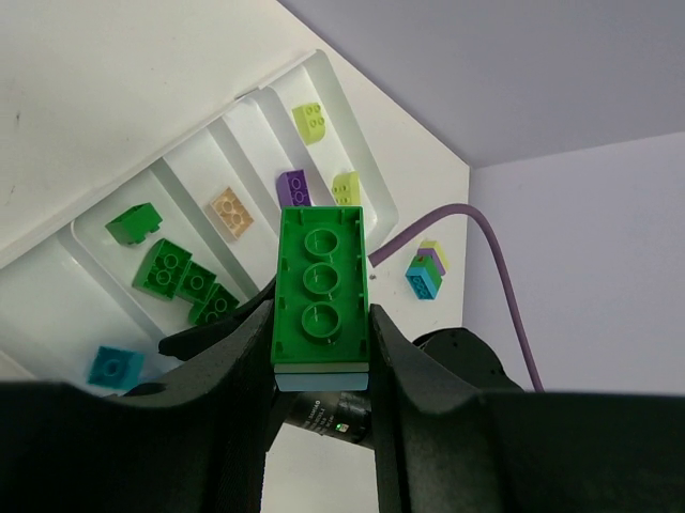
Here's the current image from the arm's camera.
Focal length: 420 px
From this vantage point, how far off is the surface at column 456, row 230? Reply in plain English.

It's 0.884 m away.

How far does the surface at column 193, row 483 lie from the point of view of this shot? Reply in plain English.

It's about 0.063 m away.

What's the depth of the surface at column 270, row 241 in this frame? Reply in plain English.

That's 0.494 m.

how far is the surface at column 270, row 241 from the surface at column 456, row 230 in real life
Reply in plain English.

It comes to 0.510 m.

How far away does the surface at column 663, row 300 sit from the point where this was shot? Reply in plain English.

The surface at column 663, row 300 sits about 0.710 m away.

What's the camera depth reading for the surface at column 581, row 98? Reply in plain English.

Estimated at 0.665 m.

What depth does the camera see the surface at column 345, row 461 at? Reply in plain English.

0.605 m or so.

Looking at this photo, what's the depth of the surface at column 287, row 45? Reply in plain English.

I'd say 0.529 m.

